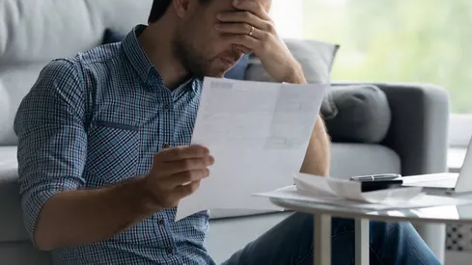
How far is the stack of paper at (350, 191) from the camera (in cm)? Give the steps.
Opposite edges: (254, 193), (471, 201)
Actual size parallel to the image plane ≈ 32.3 cm
Apparent size = √((471 - 254)² + (201 - 193)²) = 217 px
Focal length ≈ 1680 px
Distance = focal length · actual size / apparent size = 1680 · 32.3 / 217 = 250.1 cm
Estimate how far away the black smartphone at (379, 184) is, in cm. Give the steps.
Opposite edges: (350, 180), (401, 176)
Actual size parallel to the image plane ≈ 7.5 cm
Apparent size = √((401 - 350)² + (180 - 176)²) = 51 px
Distance = focal length · actual size / apparent size = 1680 · 7.5 / 51 = 247.1 cm
